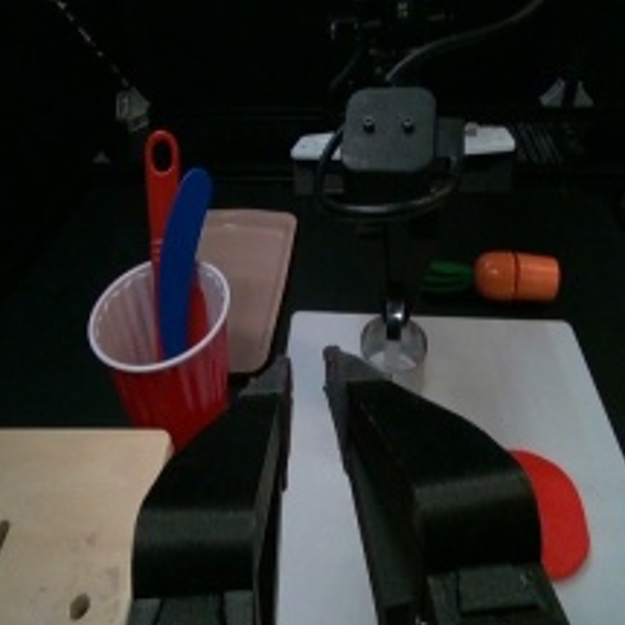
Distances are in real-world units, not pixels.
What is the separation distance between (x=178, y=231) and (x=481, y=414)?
25.5 centimetres

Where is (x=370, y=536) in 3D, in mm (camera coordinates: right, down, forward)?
(14, 41, 112)

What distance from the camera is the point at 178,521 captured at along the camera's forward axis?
7.1cm

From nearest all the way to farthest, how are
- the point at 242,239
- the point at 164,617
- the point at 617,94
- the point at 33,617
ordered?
the point at 164,617 < the point at 33,617 < the point at 242,239 < the point at 617,94

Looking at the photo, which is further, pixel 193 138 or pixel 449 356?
pixel 193 138

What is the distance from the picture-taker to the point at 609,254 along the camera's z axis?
0.479 metres

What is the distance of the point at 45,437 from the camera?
0.248 meters

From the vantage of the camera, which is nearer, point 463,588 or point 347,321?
point 463,588

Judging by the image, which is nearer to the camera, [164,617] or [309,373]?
[164,617]

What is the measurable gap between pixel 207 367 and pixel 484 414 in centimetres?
21.8

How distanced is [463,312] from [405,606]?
36.5 centimetres

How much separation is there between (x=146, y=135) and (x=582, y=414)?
699 millimetres

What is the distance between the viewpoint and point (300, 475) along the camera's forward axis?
1.122 feet

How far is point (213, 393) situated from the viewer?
0.314m

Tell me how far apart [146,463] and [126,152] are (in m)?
0.599

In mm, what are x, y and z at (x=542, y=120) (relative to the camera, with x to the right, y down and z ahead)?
(343, -215, 677)

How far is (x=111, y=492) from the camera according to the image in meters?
0.224

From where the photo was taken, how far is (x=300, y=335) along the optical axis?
17.14 inches

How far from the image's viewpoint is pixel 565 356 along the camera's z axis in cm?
39.6

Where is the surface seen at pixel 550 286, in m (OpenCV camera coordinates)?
(0.222, -0.018, 0.427)

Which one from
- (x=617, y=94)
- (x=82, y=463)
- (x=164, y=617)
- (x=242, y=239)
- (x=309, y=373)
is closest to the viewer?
(x=164, y=617)

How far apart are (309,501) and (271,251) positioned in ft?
0.823

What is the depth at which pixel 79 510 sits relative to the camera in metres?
0.219
